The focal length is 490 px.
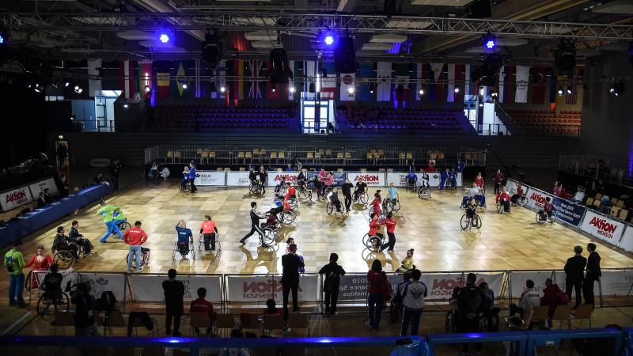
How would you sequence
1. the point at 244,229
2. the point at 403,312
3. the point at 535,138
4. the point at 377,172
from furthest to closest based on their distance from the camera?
the point at 535,138
the point at 377,172
the point at 244,229
the point at 403,312

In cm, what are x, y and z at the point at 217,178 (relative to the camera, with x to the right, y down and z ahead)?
(-577, 2, 2886)

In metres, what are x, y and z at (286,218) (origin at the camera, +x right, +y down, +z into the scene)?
(-1.24, 1.65, 20.00)

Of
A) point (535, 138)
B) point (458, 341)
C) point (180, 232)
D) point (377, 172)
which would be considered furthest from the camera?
point (535, 138)

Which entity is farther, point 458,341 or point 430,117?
point 430,117

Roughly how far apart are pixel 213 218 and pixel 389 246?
8361 mm

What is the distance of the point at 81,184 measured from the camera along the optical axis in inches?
1105

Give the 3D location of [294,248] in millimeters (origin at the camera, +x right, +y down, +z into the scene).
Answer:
(-486, 1583, 11008)

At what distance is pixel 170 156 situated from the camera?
107 ft

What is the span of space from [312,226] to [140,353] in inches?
471

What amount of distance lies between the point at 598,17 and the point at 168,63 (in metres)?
27.6

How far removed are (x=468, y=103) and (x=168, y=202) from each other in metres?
29.1

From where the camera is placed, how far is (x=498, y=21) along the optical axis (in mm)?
17109

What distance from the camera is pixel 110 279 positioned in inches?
447

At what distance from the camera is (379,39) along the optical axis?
23703mm

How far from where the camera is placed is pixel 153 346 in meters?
4.40

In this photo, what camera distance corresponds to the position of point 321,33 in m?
20.9

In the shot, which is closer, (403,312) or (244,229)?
(403,312)

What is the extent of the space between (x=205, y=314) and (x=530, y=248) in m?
12.3

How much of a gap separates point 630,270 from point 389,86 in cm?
2722

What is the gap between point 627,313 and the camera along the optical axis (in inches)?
450

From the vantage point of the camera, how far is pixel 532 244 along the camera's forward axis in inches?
688

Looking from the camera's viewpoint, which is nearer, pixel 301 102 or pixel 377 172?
pixel 377 172
